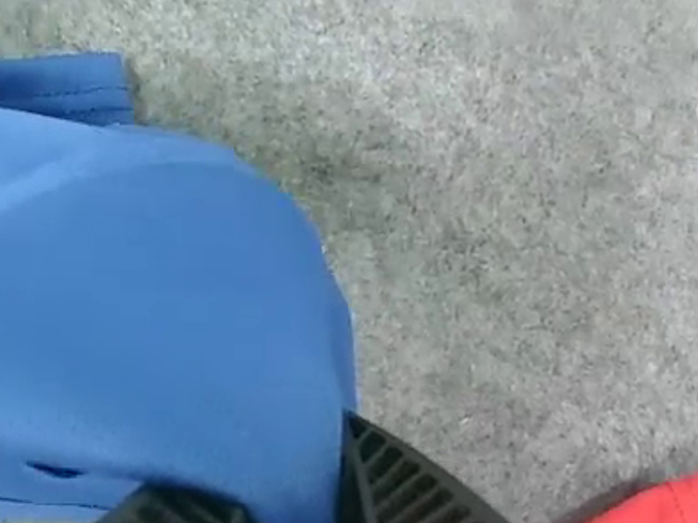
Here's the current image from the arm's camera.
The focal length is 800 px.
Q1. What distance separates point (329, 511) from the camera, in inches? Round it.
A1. Roughly 5 inches from the viewpoint.

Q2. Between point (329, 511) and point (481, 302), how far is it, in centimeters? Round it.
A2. Estimated: 17 centimeters.

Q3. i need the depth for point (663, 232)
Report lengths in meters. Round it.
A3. I'd estimate 0.30 meters.

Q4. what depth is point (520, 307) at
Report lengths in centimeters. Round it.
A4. 28 centimeters.

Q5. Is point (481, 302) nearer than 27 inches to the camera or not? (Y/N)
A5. Y

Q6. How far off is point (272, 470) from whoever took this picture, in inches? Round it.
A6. 4 inches.

